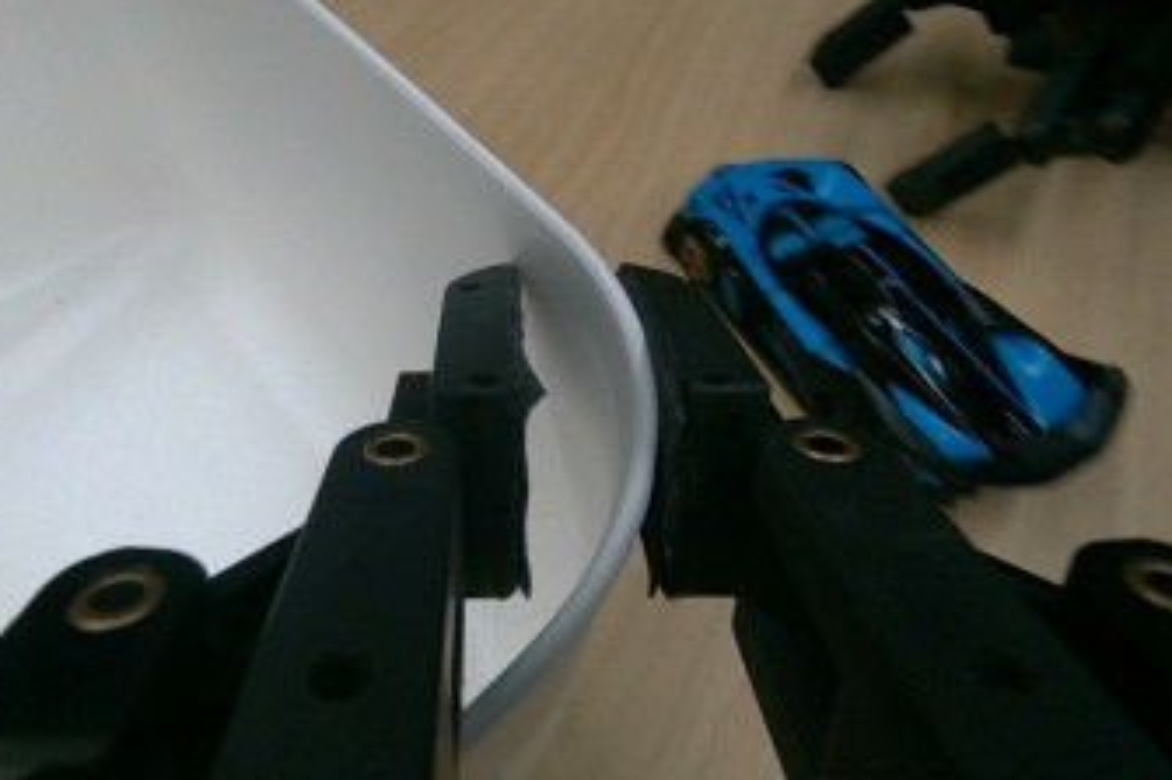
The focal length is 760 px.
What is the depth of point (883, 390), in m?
0.216
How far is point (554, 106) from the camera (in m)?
0.325
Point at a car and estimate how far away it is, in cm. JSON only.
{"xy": [893, 351], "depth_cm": 21.9}
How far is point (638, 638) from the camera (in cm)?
20.6
